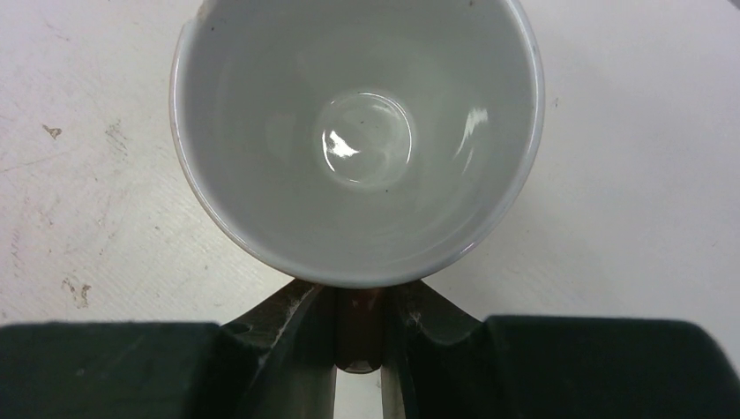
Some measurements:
distance from the spot at pixel 640,223 to the spot at pixel 413,320 (millimeters) = 187
the spot at pixel 235,259 or the spot at pixel 413,320 nearer camera = spot at pixel 413,320
depth to the spot at pixel 685,129 (millimeters) = 198
the spot at pixel 374,194 vs the spot at pixel 510,56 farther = spot at pixel 374,194
the spot at pixel 196,120 depth (from camera) (millimeters) = 86
the spot at pixel 640,223 camera range (millimeters) = 204
